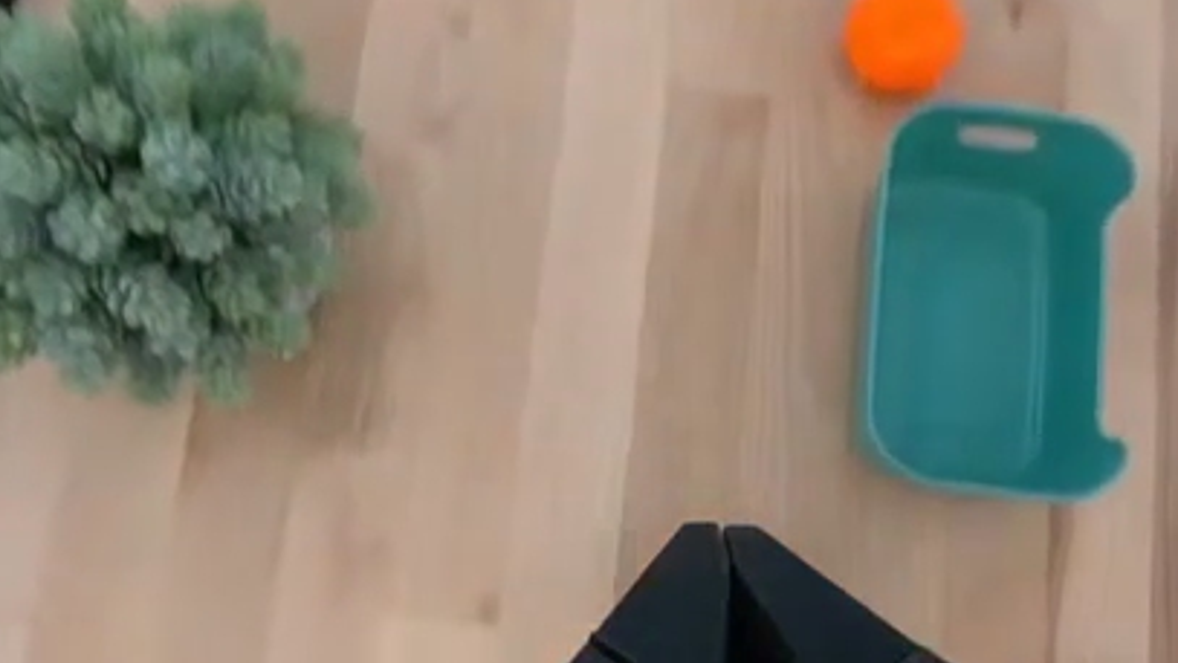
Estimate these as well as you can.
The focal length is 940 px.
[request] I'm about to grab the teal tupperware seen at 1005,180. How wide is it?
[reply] 10.0 centimeters
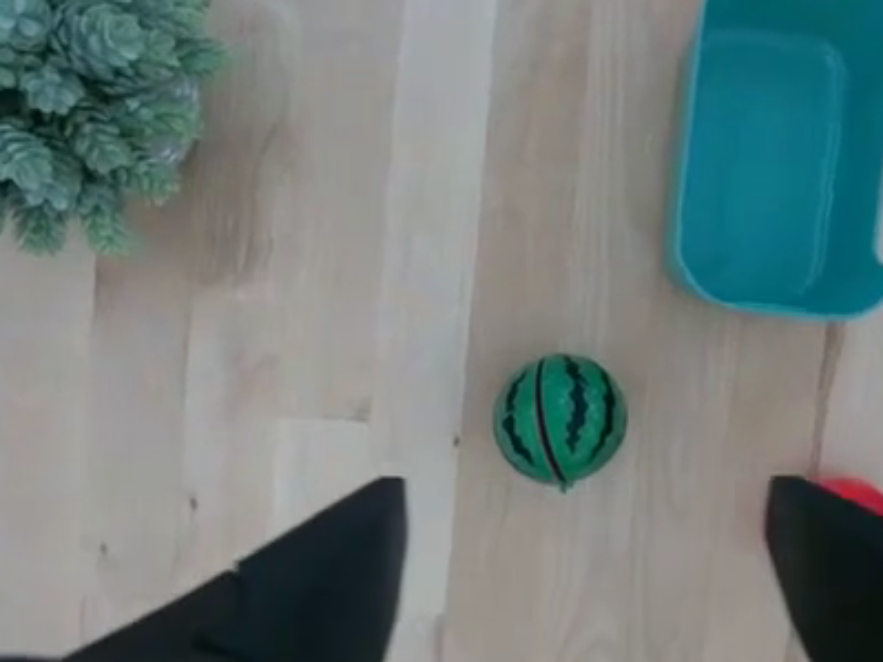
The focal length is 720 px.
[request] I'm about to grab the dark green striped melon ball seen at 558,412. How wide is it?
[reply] 6.0 centimeters
